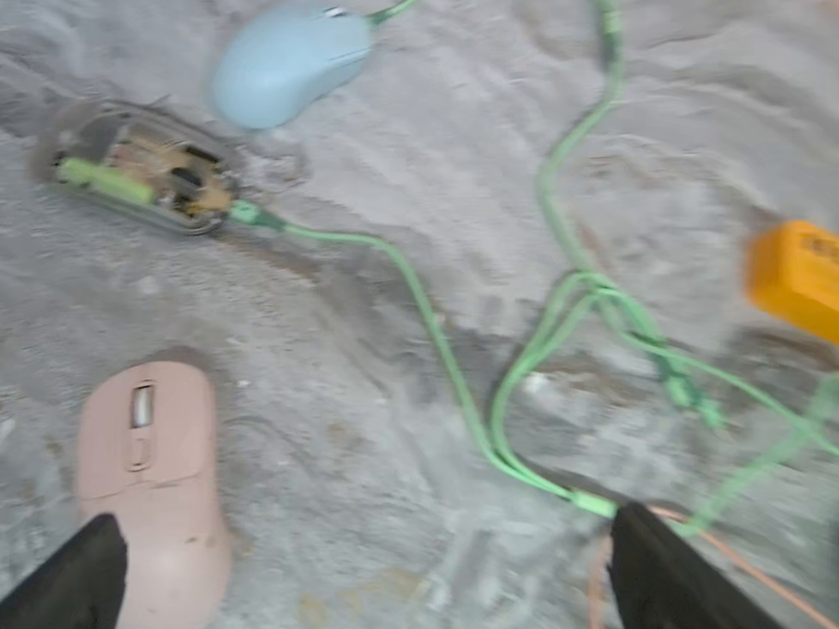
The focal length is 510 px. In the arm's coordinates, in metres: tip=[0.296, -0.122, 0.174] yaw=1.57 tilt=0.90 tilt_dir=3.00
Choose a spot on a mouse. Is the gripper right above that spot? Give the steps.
Mouse: at (149, 415)
Spot straight below the gripper: (311, 500)
Error right in the image ~ -0.074 m
Error up in the image ~ 0.032 m
Image right, in the arm's axes = (cos(yaw), sin(yaw)) = (cos(1.57), sin(1.57)) = (0.001, 1.000)
Image up, in the arm's axes = (-sin(yaw), cos(yaw)) = (-1.000, 0.001)
Move = error right * image right + error up * image up = -0.074 * (0.001, 1.000) + 0.032 * (-1.000, 0.001) = (-0.032, -0.074) m
New position = tip + move = (0.296, -0.122) + (-0.032, -0.074) = (0.264, -0.196) m
Length of the move = sqrt((-0.032)**2 + (-0.074)**2) = 0.081 m
Lined up (within 0.02 m)? 0.081 >= 0.02, so no
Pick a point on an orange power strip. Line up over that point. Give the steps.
Orange power strip: at (820, 280)
Spot straight below the gripper: (311, 500)
Error right in the image ~ 0.288 m
Error up in the image ~ 0.107 m
Image right, in the arm's axes = (cos(yaw), sin(yaw)) = (cos(1.57), sin(1.57)) = (0.001, 1.000)
Image up, in the arm's axes = (-sin(yaw), cos(yaw)) = (-1.000, 0.001)
Move = error right * image right + error up * image up = 0.288 * (0.001, 1.000) + 0.107 * (-1.000, 0.001) = (-0.107, 0.288) m
New position = tip + move = (0.296, -0.122) + (-0.107, 0.288) = (0.189, 0.166) m
Length of the move = sqrt((-0.107)**2 + 0.288**2) = 0.307 m
Lined up to begin with (within 0.02 m)? 0.307 >= 0.02, so no
